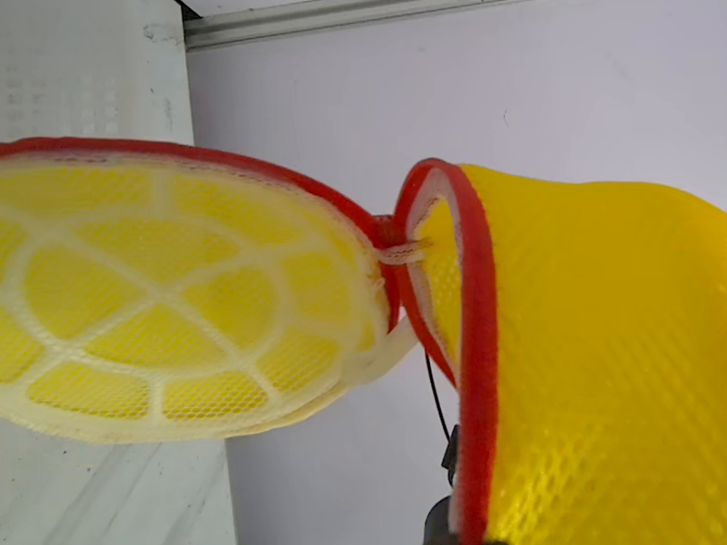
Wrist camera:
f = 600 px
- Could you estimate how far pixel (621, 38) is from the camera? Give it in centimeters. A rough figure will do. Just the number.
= 72
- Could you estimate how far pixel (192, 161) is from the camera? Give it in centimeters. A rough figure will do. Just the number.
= 18
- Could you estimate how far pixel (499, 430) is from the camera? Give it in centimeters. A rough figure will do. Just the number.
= 10
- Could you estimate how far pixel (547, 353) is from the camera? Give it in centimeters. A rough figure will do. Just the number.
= 10
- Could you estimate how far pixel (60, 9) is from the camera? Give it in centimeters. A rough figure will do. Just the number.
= 45
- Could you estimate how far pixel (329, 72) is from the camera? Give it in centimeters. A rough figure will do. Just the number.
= 81
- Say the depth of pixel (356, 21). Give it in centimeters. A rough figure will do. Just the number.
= 79
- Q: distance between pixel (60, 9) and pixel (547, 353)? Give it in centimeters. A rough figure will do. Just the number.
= 45
